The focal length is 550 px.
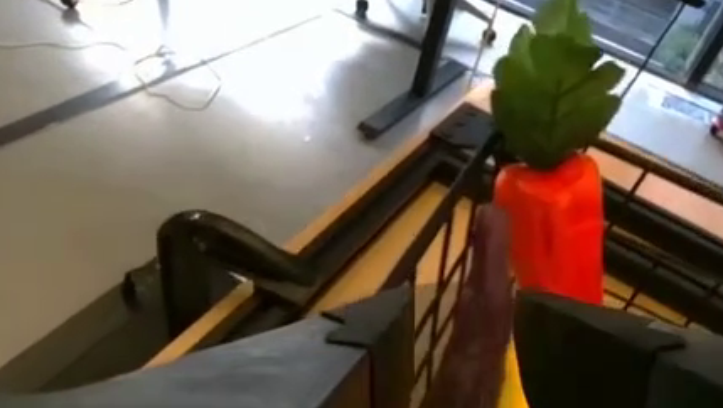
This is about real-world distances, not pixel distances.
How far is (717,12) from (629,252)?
2.713 meters

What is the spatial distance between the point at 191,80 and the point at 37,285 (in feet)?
3.036

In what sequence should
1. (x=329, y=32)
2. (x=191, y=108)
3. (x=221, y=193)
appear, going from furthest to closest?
1. (x=329, y=32)
2. (x=191, y=108)
3. (x=221, y=193)

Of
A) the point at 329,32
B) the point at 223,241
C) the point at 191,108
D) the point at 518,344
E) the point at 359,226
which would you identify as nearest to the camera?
the point at 518,344

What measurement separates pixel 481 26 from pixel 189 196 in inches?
65.51

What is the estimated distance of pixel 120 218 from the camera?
1.363m

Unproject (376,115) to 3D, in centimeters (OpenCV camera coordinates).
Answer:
(5.7, -30.5, 190.4)

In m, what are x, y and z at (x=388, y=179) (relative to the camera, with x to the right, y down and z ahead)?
(0.018, -0.016, 0.350)

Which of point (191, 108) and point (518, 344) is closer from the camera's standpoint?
point (518, 344)

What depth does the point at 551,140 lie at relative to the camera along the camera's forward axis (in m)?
0.188

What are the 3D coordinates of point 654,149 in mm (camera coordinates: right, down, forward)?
(1153, -218, 2041)

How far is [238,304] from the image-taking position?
0.256m

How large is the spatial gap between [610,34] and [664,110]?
613mm

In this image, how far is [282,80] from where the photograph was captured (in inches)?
78.68

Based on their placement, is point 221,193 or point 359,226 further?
point 221,193

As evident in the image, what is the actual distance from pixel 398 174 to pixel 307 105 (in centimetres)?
158.8

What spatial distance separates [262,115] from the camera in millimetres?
1810

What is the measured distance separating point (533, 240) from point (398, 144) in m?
1.624

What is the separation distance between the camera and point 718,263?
1.157 ft

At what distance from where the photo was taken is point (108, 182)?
1449mm

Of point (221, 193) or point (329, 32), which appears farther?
point (329, 32)

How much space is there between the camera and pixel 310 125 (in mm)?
1809

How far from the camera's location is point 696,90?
259.1 cm
